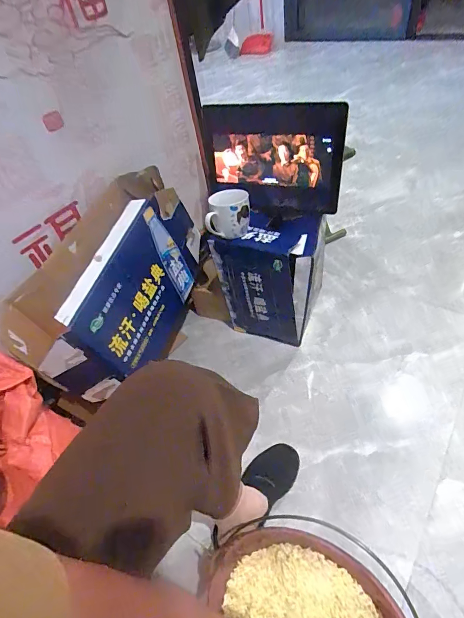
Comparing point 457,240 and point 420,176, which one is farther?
point 420,176

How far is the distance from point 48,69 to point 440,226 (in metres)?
1.220

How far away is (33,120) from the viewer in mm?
632

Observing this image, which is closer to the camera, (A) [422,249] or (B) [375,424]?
(B) [375,424]

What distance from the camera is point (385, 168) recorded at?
163.3 centimetres

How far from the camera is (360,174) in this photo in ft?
5.237

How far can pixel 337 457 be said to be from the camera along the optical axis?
761 millimetres

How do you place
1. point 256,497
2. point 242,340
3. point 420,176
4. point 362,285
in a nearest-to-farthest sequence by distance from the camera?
point 256,497 < point 242,340 < point 362,285 < point 420,176

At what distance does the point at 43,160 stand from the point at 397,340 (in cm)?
89.8

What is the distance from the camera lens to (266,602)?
524 mm

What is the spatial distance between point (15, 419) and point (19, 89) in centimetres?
53.3

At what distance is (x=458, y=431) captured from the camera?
30.38 inches

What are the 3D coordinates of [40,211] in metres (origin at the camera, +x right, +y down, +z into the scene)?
(-0.360, -0.184, 0.680)

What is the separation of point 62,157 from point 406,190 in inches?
52.35

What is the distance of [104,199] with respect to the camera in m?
0.764

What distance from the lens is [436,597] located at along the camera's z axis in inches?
23.43

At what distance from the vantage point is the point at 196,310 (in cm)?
104.2

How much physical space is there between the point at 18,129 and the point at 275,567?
81.9 centimetres

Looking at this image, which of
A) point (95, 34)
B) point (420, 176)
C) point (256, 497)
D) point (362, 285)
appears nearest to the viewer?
point (256, 497)

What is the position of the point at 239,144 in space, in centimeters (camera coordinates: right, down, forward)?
(1.6, -36.9, 80.9)

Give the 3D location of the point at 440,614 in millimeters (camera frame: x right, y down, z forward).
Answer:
(335, 490, 580)

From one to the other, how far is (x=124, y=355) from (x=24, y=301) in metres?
0.200

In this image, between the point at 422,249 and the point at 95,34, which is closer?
the point at 95,34
